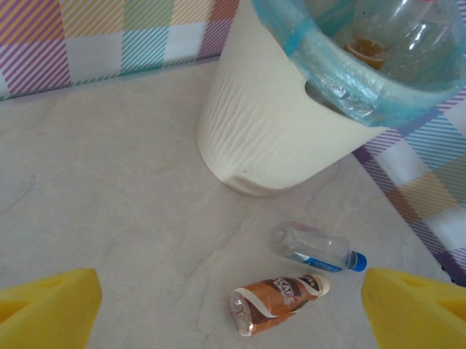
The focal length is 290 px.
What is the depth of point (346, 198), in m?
0.578
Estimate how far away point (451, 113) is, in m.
0.538
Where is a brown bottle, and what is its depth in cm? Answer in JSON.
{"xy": [259, 305], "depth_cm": 35.2}
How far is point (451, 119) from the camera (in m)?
0.541
